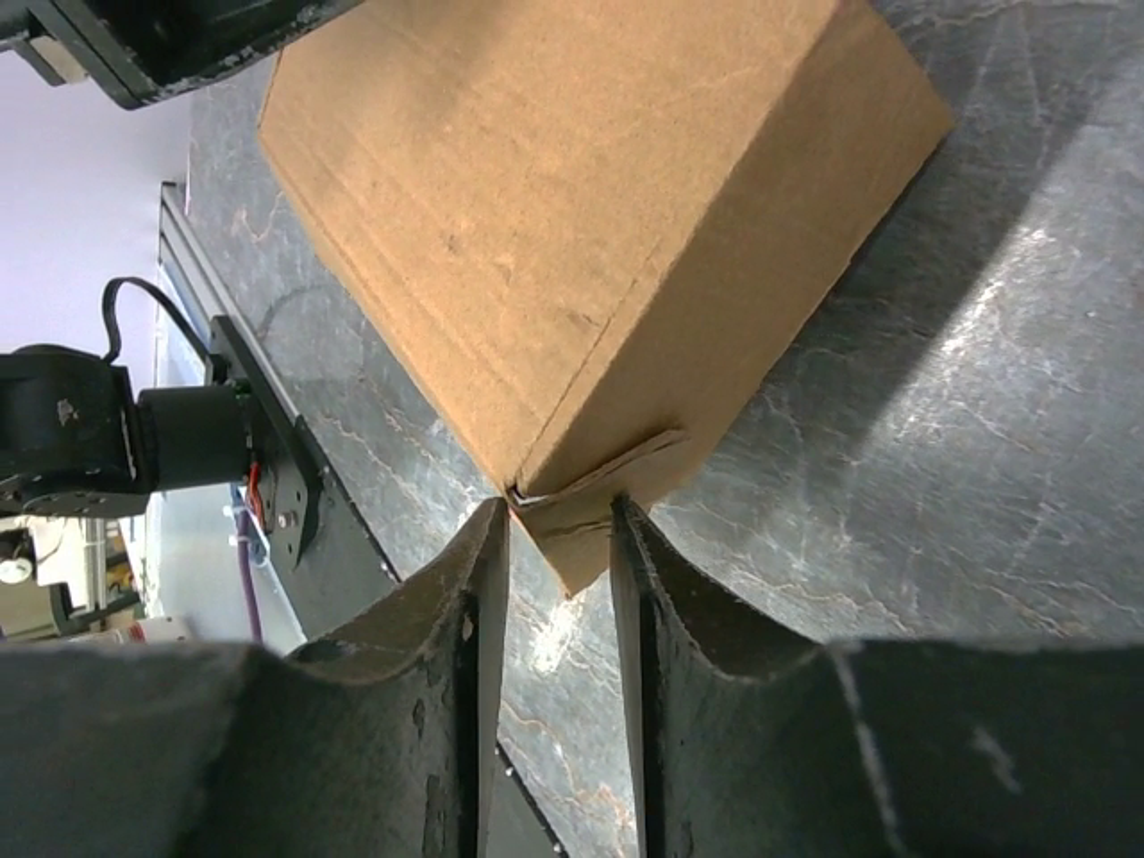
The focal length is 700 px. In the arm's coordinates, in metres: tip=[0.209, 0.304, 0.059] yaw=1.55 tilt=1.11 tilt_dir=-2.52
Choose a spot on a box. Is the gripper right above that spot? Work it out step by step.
Box: at (585, 210)
Where the gripper would land: (703, 489)
Error right in the picture ≈ 0.026 m (measured parallel to the ground, though from here the point appears left of the landing spot)
Error up in the picture ≈ 0.058 m
Picture right, in the arm's axes = (cos(yaw), sin(yaw)) = (cos(1.55), sin(1.55)) = (0.021, 1.000)
Picture up, in the arm's axes = (-sin(yaw), cos(yaw)) = (-1.000, 0.021)
Move = error right × picture right + error up × picture up = 0.026 × (0.021, 1.000) + 0.058 × (-1.000, 0.021) = (-0.057, 0.027) m
Target = tip + move = (0.209, 0.304) + (-0.057, 0.027) = (0.152, 0.331) m
Distance to move = √((-0.057)² + 0.027²) = 0.063 m
Lined up (within 0.02 m)? 0.063 ≥ 0.02, so no
